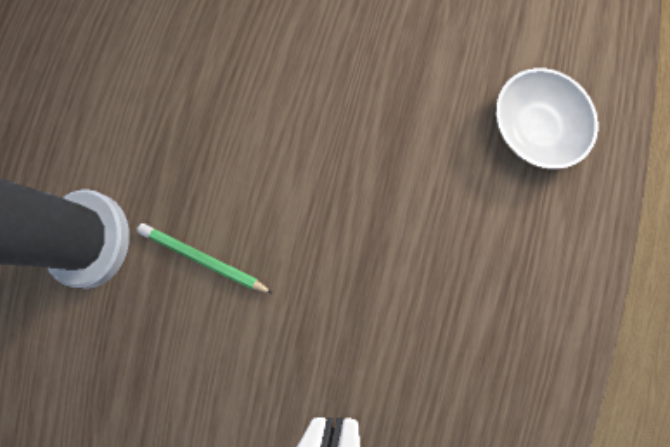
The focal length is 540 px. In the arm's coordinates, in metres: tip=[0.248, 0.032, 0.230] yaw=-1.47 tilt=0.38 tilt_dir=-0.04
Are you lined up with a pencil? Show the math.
Pencil: at (201, 259)
Going straight down, the gripper lands at: (357, 348)
Error right in the image ≈ -0.136 m
Error up in the image ≈ 0.073 m
Image right, in the arm's axes = (cos(yaw), sin(yaw)) = (cos(-1.47), sin(-1.47)) = (0.101, -0.995)
Image up, in the arm's axes = (-sin(yaw), cos(yaw)) = (0.995, 0.101)
Move = error right × image right + error up × image up = -0.136 × (0.101, -0.995) + 0.073 × (0.995, 0.101) = (0.059, 0.143) m
New position = tip + move = (0.248, 0.032) + (0.059, 0.143) = (0.307, 0.175) m
Length of the move = √(0.059² + 0.143²) = 0.155 m
Lined up (within 0.02 m)? 0.155 ≥ 0.02, so no
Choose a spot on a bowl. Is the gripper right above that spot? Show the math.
Bowl: at (546, 118)
Going straight down, the gripper lands at: (357, 348)
Error right in the image ≈ 0.168 m
Error up in the image ≈ 0.210 m
Image right, in the arm's axes = (cos(yaw), sin(yaw)) = (cos(-1.47), sin(-1.47)) = (0.101, -0.995)
Image up, in the arm's axes = (-sin(yaw), cos(yaw)) = (0.995, 0.101)
Move = error right × image right + error up × image up = 0.168 × (0.101, -0.995) + 0.210 × (0.995, 0.101) = (0.226, -0.146) m
New position = tip + move = (0.248, 0.032) + (0.226, -0.146) = (0.474, -0.114) m
Length of the move = √(0.226² + (-0.146)²) = 0.269 m
Lined up (within 0.02 m)? 0.269 ≥ 0.02, so no
